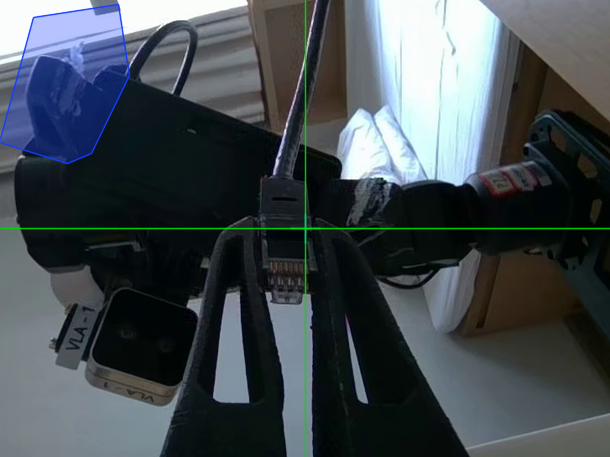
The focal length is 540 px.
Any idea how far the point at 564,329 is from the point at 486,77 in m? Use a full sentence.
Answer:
A string stretched from the point at 564,329 to the point at 486,77 would measure 1.06 m.
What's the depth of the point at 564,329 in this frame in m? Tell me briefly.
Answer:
The depth at the point at 564,329 is 1.93 m.
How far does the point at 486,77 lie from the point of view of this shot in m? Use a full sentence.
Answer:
The z-distance from the camera to the point at 486,77 is 1.24 m.
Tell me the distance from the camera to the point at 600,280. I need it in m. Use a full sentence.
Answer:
The distance between the camera and the point at 600,280 comes out to 0.53 m.
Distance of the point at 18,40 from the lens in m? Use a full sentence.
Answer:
Looking through the camera, the point at 18,40 is about 2.28 m away.
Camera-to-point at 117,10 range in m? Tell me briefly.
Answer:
The depth at the point at 117,10 is 2.38 m.
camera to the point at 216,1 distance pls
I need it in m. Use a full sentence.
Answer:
The z-distance from the camera to the point at 216,1 is 2.32 m.
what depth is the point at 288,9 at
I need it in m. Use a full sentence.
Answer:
Looking through the camera, the point at 288,9 is about 2.34 m away.
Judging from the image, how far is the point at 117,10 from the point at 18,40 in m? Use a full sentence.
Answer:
Between the point at 117,10 and the point at 18,40, the distance is 0.45 m.
